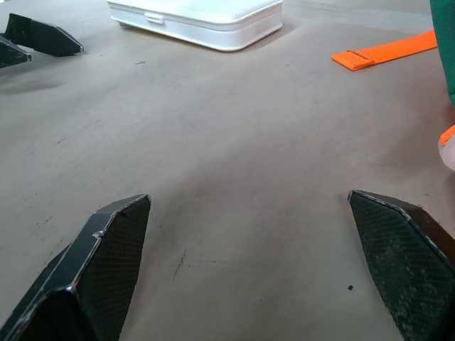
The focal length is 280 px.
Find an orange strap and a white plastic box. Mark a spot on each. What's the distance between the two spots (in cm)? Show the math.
Orange strap: pixel (354, 60), depth ≈ 19.2 cm
White plastic box: pixel (223, 25), depth ≈ 21.1 cm
Offset in the image plane ≈ 9.7 cm
Depth offset = 21.1 − 19.2 = 1.9 cm
Total distance = √(offset in the image plane² + depth offset²) = √(9.7² + 1.9²) = 9.9 cm
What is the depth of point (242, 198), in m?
0.115
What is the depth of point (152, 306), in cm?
8.7
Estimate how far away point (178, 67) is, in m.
0.217
